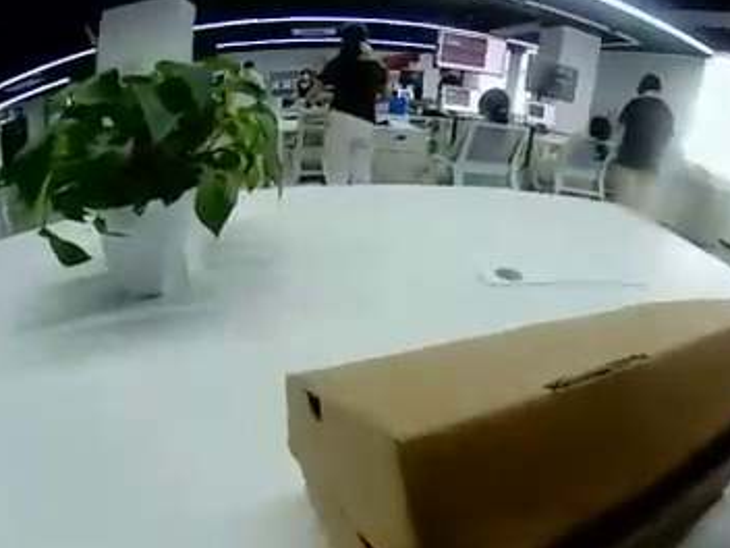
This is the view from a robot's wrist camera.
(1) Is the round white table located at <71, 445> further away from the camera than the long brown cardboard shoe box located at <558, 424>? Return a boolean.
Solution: true
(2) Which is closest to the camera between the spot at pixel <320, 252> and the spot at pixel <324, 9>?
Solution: the spot at pixel <320, 252>
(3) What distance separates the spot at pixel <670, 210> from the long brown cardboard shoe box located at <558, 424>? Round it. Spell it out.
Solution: four hundred ninety-two centimetres
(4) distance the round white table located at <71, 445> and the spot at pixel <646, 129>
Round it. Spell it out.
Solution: three hundred fifty-six centimetres
